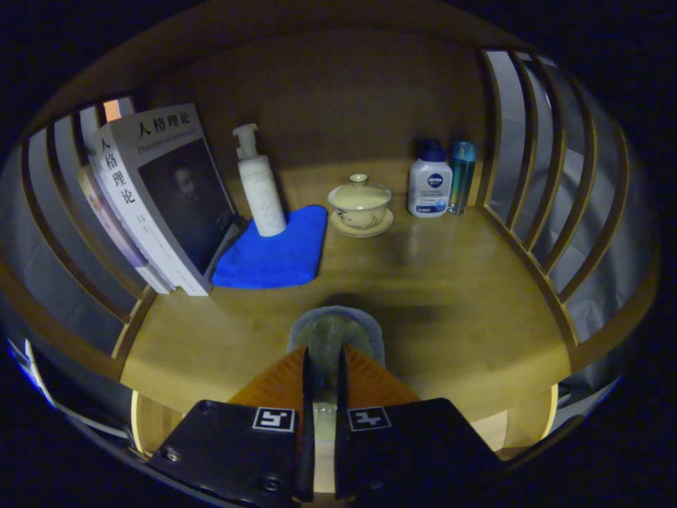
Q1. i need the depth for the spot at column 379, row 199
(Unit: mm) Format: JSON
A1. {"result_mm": 264}

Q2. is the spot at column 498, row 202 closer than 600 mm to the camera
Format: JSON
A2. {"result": true}

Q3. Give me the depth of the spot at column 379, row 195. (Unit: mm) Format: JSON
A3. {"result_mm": 269}

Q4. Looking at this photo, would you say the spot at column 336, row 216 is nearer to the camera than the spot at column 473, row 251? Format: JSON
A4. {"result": false}

